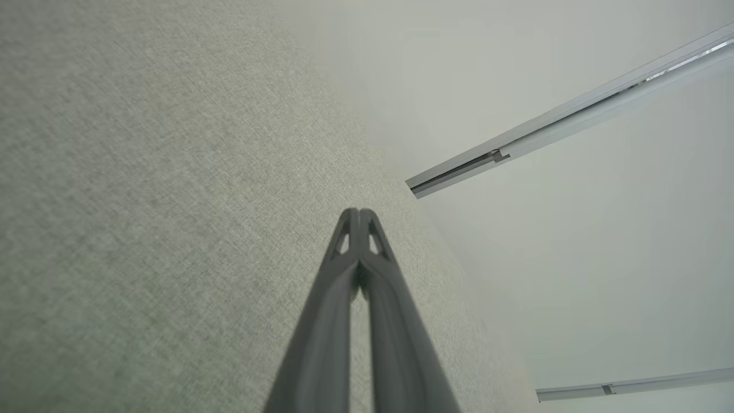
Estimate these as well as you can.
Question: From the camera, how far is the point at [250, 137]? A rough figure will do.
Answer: 0.19 m

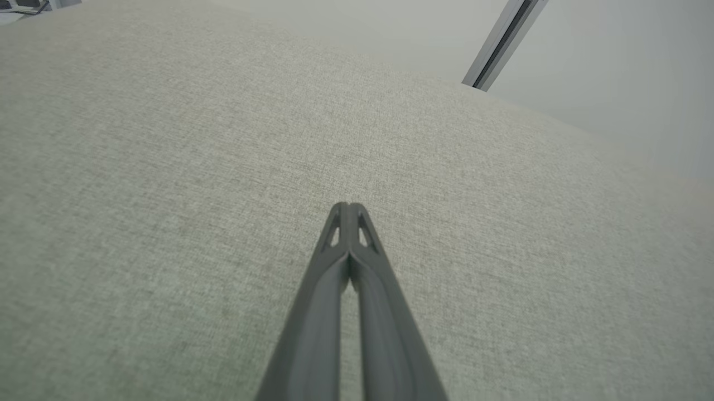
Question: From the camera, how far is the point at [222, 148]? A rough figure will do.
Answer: 0.16 m

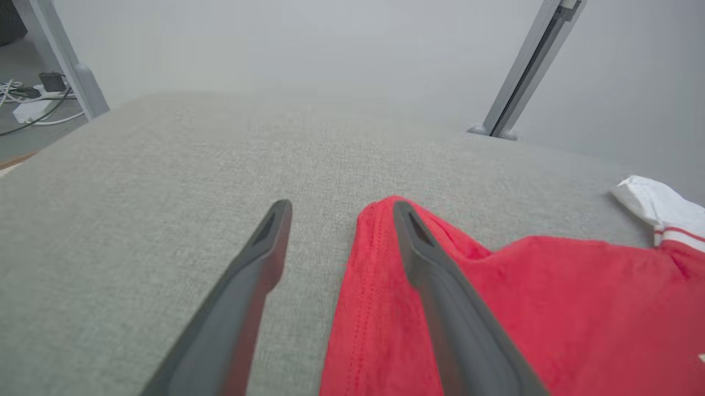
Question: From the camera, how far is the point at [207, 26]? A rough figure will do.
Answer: 0.55 m

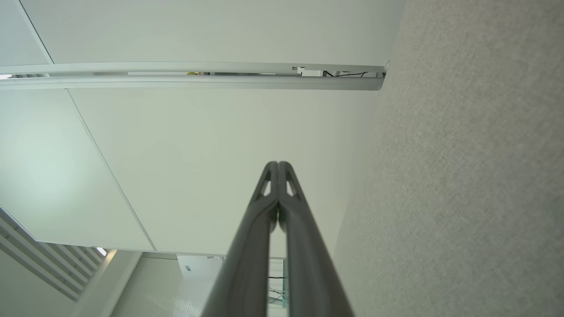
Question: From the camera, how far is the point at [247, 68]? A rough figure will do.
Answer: 0.62 m

